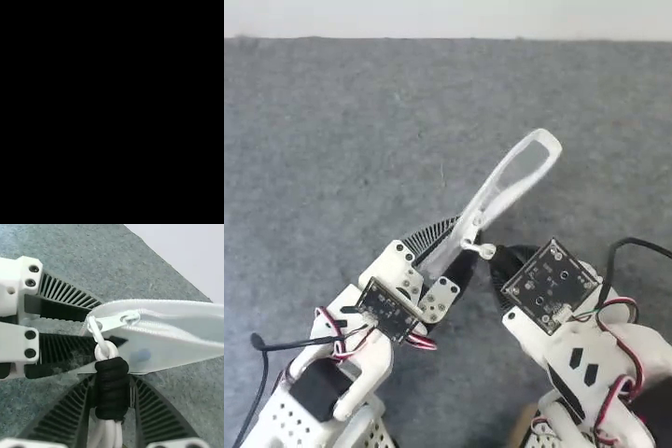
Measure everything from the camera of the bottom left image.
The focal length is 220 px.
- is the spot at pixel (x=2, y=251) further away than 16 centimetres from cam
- yep
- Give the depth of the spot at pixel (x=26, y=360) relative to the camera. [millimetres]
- It's 134 millimetres away.
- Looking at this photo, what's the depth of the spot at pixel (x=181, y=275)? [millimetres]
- Roughly 481 millimetres.
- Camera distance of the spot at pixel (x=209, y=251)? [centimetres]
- 43.9 centimetres.
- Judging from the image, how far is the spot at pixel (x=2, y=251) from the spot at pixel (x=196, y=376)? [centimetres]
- roughly 38.7 centimetres
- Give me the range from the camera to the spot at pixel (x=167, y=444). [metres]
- I'd say 0.076 metres.
